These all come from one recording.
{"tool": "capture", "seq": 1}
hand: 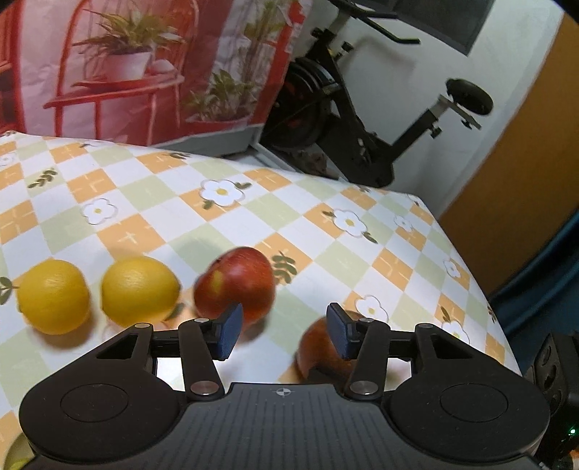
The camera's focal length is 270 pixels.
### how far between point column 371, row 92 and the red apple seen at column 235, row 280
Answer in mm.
1357 mm

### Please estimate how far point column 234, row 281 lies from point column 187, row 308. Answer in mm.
63 mm

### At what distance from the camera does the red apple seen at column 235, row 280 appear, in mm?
187 mm

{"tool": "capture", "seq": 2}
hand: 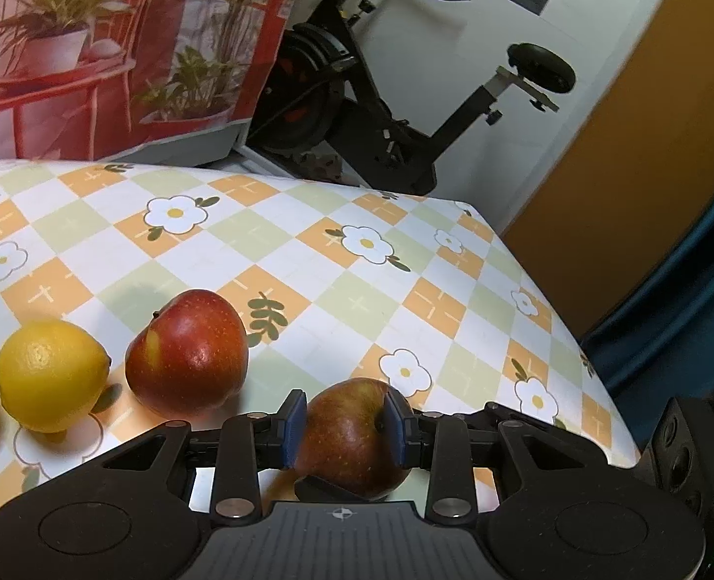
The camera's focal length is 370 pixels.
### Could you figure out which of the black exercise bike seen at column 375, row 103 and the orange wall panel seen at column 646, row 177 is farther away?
the black exercise bike

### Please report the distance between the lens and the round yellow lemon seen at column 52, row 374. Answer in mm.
119 mm

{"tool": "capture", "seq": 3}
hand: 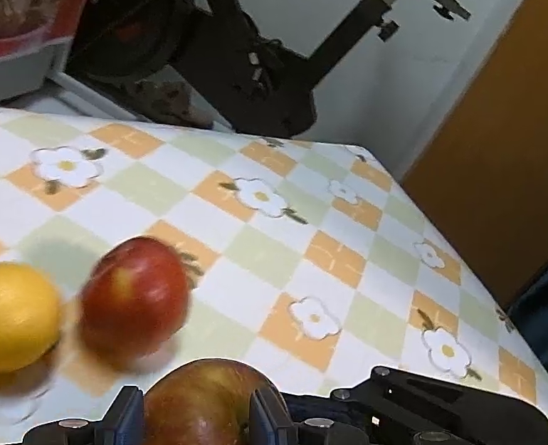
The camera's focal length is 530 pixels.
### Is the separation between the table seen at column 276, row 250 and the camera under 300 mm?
no

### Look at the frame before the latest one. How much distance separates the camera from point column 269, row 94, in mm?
1150 mm

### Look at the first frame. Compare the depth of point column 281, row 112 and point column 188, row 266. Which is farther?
point column 281, row 112

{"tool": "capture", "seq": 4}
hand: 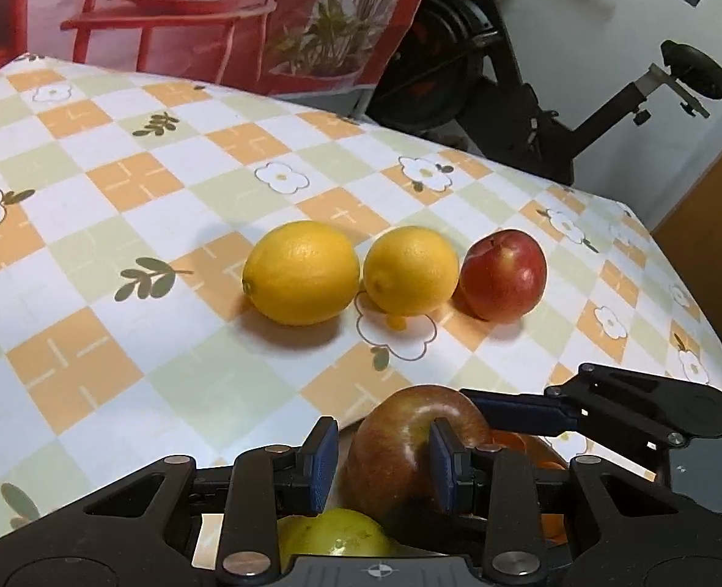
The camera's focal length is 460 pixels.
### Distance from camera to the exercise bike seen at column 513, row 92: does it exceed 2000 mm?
no

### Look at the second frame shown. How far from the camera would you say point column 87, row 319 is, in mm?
187 mm

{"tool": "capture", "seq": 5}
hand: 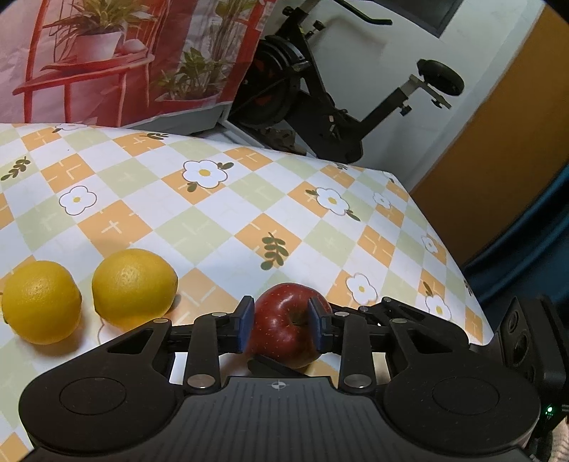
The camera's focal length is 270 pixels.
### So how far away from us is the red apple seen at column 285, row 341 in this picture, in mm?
149 mm

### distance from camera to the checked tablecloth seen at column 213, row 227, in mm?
261 mm

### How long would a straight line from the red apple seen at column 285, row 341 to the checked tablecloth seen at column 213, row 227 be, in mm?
150 mm

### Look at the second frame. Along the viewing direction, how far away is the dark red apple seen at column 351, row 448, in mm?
144 mm

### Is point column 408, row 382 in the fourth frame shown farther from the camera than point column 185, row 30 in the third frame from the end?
no

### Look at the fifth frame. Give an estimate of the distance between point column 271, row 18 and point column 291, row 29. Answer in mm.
137 mm

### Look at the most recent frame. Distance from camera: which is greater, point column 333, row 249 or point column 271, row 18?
point column 271, row 18

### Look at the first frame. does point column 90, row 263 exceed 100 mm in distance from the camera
yes

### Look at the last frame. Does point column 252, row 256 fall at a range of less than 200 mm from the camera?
no

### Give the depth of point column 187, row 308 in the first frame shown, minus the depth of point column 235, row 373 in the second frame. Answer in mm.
46 mm

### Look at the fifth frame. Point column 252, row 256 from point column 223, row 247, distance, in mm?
29 mm

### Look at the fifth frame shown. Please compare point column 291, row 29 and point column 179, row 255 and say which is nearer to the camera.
point column 179, row 255

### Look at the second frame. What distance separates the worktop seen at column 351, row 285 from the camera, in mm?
305 mm

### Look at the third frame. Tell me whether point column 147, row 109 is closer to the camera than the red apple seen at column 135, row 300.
no

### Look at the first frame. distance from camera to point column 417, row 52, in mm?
933 mm

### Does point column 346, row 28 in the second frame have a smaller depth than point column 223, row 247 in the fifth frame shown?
no

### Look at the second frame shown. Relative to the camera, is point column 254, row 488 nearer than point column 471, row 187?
yes

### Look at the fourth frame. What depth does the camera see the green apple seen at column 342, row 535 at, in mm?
136 mm

